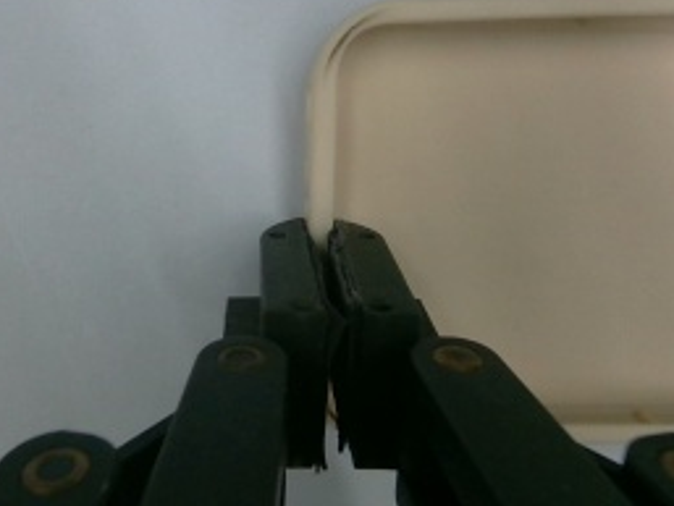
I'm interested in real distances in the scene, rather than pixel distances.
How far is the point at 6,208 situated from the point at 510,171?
9.0cm

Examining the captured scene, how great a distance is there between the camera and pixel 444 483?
0.211ft

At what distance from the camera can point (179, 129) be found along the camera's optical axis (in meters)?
0.103

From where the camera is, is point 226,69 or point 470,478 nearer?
point 470,478

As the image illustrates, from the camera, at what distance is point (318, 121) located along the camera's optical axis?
0.101 m

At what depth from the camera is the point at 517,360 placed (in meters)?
0.102

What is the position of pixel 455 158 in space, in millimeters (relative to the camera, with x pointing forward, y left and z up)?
(93, -18, 15)

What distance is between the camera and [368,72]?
101mm

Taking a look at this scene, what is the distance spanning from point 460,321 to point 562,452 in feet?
0.140

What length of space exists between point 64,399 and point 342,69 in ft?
0.275

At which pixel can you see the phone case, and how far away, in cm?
(565, 211), 9.7 cm

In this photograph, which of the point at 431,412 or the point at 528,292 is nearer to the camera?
the point at 431,412

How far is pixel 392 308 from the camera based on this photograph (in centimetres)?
7.4

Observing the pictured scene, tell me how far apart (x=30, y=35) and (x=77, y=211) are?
0.033m

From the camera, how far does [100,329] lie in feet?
0.352

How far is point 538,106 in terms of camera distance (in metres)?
0.093

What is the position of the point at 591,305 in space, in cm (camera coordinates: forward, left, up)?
(10.2, -4.2, -0.9)
